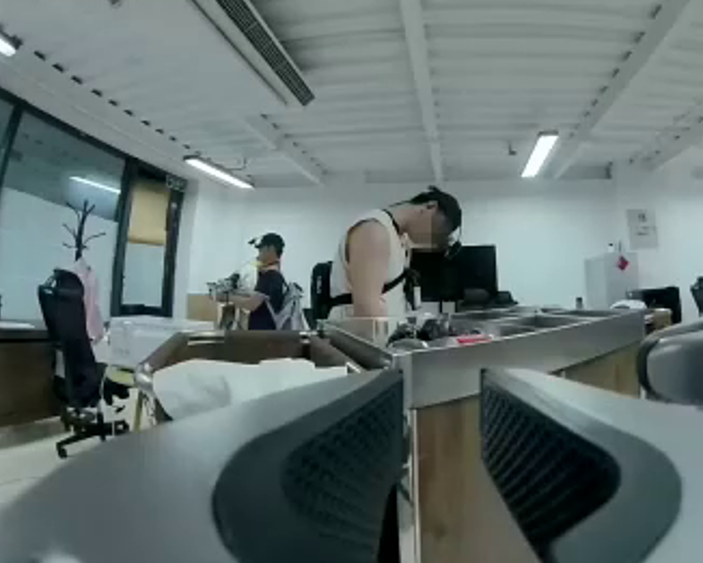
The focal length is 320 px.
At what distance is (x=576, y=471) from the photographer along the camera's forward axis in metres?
0.060

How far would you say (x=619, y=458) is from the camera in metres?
0.049

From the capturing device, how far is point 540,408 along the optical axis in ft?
0.240

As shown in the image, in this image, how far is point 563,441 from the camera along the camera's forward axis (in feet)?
0.211

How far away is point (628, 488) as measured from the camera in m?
0.043

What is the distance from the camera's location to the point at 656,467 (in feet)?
0.143
